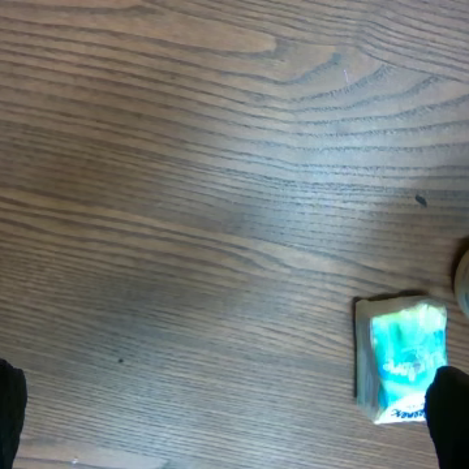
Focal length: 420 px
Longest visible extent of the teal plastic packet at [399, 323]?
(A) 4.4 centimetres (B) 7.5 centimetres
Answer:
B
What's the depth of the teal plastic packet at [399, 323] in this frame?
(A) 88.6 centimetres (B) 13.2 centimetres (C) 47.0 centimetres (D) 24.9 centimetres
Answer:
D
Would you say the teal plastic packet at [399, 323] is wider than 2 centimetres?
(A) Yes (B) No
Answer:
A
